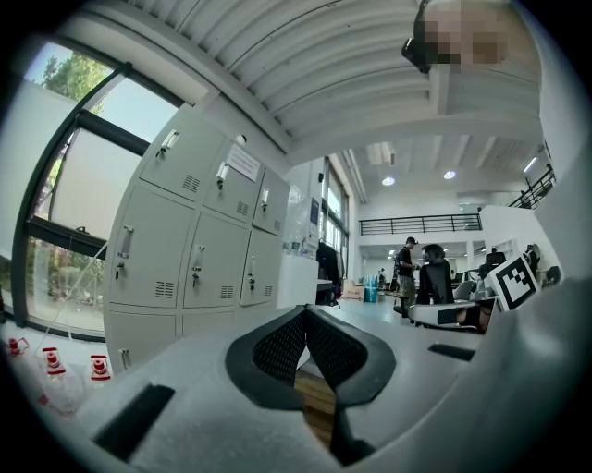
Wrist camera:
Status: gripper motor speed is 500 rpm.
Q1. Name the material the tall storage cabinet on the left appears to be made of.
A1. Painted metal

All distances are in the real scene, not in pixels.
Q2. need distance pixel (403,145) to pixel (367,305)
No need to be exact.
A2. ~17 feet

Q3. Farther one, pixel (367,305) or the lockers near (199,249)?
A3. Pixel (367,305) is more distant.

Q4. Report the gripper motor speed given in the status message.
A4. The gripper motor speed is 500 rpm.

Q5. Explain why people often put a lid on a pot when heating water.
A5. A lid traps heat, so the water boils faster and uses less energy.

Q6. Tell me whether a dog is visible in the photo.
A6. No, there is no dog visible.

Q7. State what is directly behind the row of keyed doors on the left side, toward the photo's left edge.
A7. Large windows are next to it

